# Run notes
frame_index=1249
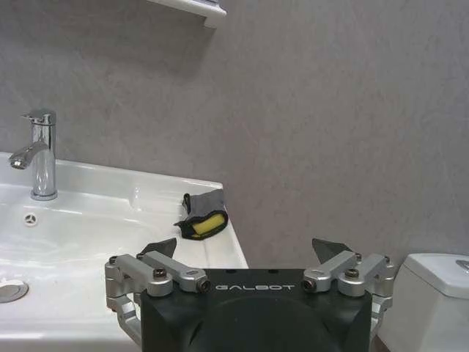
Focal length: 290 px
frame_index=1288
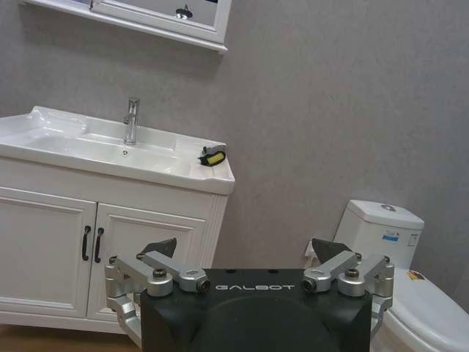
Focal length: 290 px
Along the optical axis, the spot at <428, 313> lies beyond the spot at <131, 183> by twenty-three centimetres.
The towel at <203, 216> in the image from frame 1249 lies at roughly sixty centimetres from the camera.
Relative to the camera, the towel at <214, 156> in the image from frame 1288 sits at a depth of one hundred twelve centimetres.
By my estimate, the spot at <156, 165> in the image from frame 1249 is seventy-three centimetres from the camera.
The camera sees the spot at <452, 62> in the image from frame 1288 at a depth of one hundred twenty-nine centimetres.
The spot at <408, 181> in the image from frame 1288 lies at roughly one hundred forty-six centimetres from the camera.
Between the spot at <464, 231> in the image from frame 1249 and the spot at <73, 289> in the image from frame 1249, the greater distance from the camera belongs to the spot at <464, 231> in the image from frame 1249.
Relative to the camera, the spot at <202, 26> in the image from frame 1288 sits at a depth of one hundred five centimetres.
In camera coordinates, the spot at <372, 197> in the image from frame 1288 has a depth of one hundred forty-six centimetres.
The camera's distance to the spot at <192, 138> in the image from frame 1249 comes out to seventy-two centimetres.
